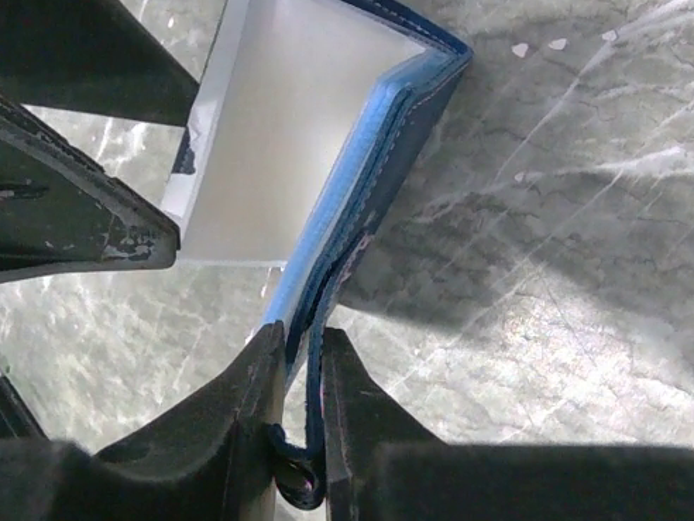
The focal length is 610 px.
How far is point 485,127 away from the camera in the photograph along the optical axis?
0.603ft

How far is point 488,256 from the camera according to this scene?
0.620ft

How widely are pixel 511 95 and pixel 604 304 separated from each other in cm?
6.4

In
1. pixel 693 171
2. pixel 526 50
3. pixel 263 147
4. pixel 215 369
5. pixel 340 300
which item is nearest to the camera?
pixel 693 171

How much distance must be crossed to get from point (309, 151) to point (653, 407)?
0.12m

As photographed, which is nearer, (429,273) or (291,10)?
(291,10)

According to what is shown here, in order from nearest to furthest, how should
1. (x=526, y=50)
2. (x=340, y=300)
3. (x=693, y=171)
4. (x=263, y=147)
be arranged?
(x=693, y=171)
(x=526, y=50)
(x=263, y=147)
(x=340, y=300)

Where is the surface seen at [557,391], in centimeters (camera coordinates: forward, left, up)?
(18.0, -6.1, -3.8)

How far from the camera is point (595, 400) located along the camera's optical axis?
17.3 cm

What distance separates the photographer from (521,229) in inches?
7.12

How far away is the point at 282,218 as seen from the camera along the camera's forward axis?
0.21 meters

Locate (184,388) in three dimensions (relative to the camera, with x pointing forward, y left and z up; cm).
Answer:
(31.4, 8.4, -6.6)

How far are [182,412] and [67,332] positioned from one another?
0.35m

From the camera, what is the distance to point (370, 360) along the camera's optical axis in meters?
0.23

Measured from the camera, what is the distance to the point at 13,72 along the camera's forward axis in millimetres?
212

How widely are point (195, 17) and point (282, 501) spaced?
21.8cm

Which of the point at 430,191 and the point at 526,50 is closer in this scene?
the point at 526,50

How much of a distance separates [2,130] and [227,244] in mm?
86

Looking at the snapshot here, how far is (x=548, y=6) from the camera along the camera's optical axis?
0.548ft

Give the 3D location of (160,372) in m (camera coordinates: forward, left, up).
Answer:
(0.327, 0.101, -0.060)

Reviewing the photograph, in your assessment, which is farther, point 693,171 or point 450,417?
point 450,417

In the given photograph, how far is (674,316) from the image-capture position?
157 millimetres

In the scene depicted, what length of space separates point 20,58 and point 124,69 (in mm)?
35
